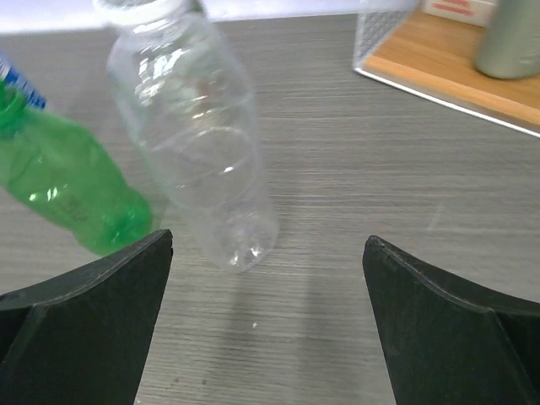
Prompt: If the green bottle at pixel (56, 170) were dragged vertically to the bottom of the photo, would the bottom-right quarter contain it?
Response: No

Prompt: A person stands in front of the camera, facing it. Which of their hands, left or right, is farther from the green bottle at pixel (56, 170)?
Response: Left

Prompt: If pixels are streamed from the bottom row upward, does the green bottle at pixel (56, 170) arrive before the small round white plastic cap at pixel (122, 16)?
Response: Yes

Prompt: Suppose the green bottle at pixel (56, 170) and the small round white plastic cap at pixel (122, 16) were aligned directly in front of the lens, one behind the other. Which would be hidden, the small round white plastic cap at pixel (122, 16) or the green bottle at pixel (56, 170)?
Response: The green bottle

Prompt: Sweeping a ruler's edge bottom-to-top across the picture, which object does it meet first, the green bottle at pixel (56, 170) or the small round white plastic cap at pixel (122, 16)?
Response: The green bottle

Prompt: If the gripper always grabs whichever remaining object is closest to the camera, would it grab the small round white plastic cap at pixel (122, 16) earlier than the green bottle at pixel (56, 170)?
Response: Yes

